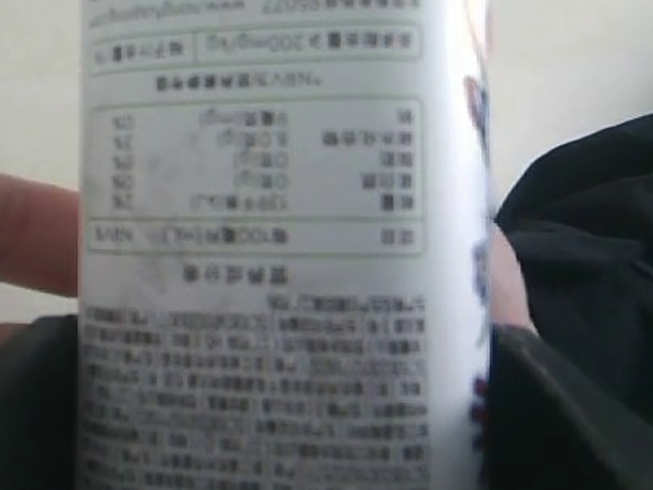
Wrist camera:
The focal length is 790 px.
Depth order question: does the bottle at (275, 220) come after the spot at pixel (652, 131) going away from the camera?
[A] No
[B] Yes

[A] No

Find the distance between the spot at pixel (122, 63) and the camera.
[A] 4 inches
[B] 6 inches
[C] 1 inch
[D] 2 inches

[A] 4 inches

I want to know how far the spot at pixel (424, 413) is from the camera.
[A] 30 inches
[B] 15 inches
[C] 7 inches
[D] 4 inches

[D] 4 inches

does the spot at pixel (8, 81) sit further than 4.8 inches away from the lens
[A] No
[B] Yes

[B] Yes

